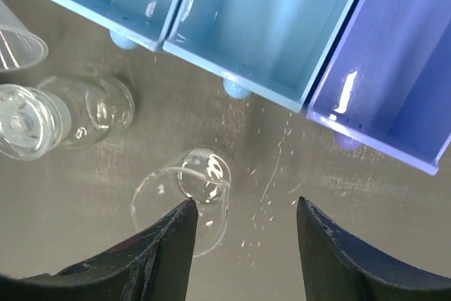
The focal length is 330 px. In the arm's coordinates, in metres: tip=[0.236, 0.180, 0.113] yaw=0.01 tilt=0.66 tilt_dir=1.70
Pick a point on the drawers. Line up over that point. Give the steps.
Drawers: at (263, 26)
Spot straight below the gripper: (261, 159)
Offset right in the picture ≈ 0.002 m
Offset up in the picture ≈ 0.094 m
Picture right, in the arm's axes = (cos(yaw), sin(yaw)) = (cos(0.01), sin(0.01)) = (1.000, 0.010)
Picture up, in the arm's axes = (-sin(yaw), cos(yaw)) = (-0.010, 1.000)
Move = offset right × picture right + offset up × picture up = 0.002 × (1.000, 0.010) + 0.094 × (-0.010, 1.000) = (0.001, 0.094) m
Goal = tip + move = (0.236, 0.180) + (0.001, 0.094) = (0.237, 0.274) m
Length of the move = √(0.001² + 0.094²) = 0.094 m
Lined up before the move (within 0.02 m)? 0.094 ≥ 0.02, so no
